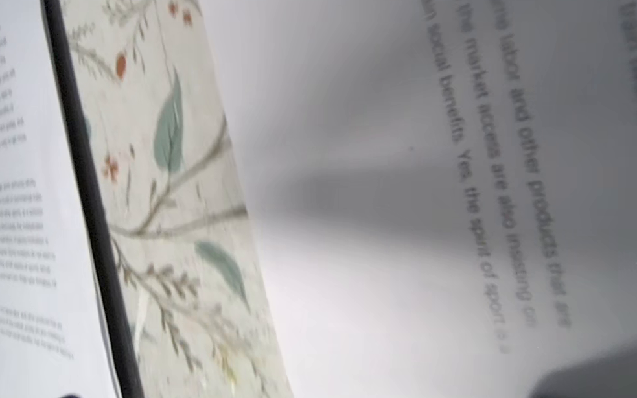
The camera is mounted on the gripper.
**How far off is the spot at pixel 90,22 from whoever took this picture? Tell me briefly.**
Looks like 15.3 cm.

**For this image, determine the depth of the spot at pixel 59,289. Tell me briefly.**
19.9 cm, roughly.

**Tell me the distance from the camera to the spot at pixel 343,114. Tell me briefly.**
About 10.6 cm from the camera.

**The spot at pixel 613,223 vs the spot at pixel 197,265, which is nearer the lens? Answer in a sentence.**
The spot at pixel 613,223 is closer to the camera.

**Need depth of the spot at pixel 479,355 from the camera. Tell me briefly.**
10.2 cm or so.

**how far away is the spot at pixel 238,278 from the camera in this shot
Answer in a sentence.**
It's 13.9 cm away.

